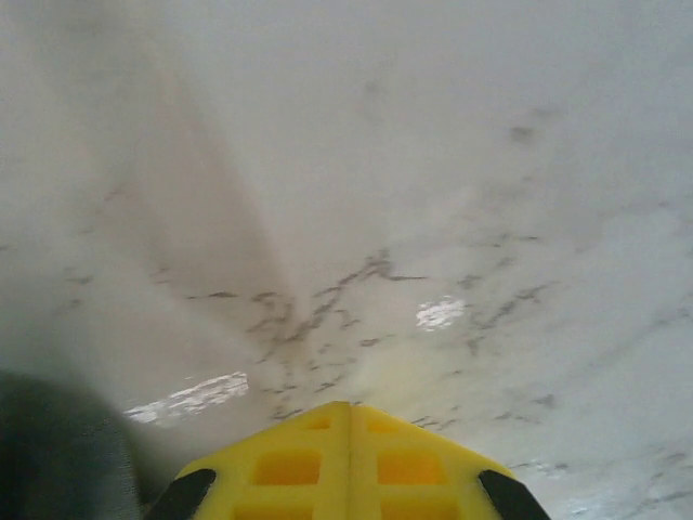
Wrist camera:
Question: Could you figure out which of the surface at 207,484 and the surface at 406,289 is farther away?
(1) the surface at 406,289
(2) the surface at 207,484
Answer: 1

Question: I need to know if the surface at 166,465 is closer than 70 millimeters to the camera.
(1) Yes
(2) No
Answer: 2

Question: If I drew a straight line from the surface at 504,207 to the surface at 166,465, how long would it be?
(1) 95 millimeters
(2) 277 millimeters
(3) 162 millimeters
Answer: 1

